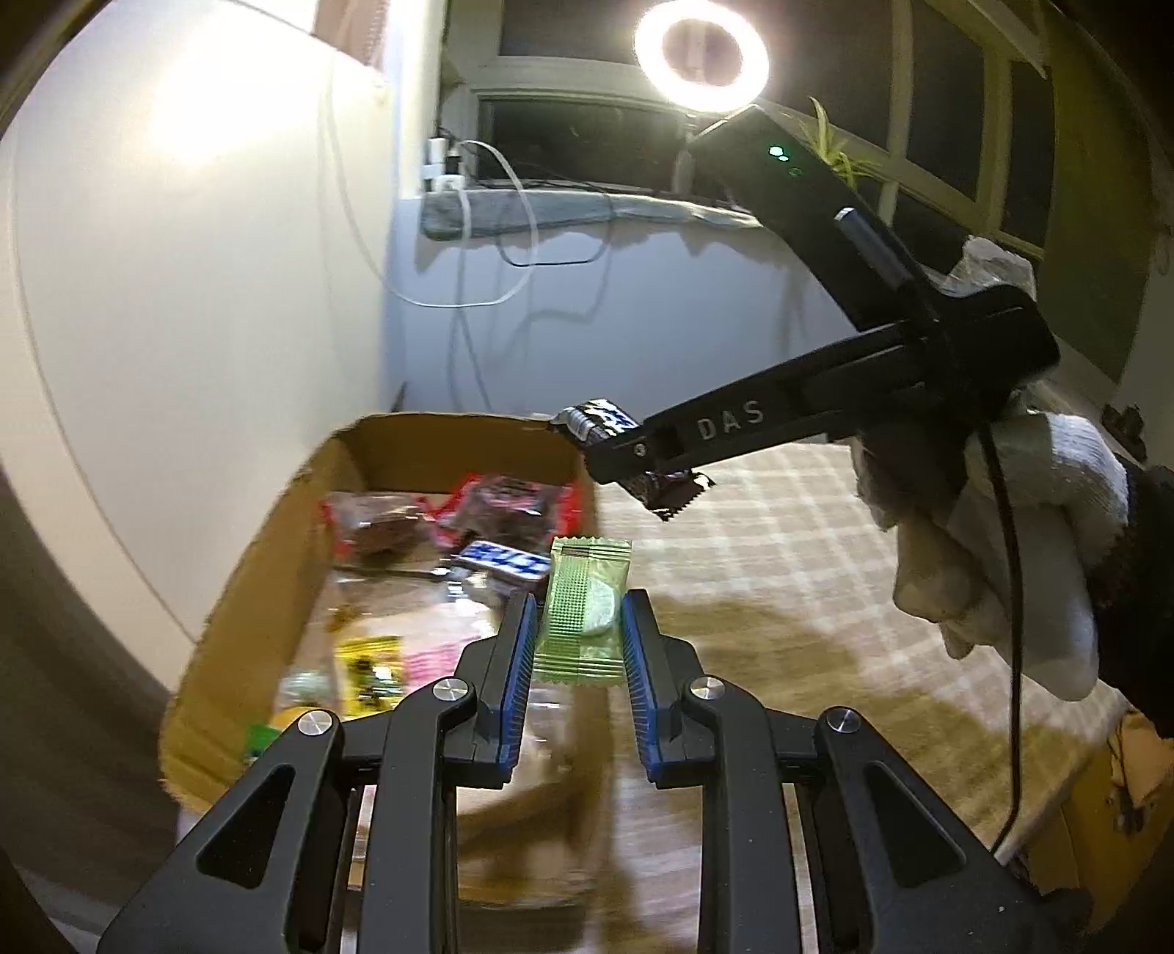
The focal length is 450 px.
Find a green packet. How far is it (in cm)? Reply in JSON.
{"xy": [585, 608], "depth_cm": 11.5}
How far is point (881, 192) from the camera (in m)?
1.208
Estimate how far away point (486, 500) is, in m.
0.267
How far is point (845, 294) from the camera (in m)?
0.099
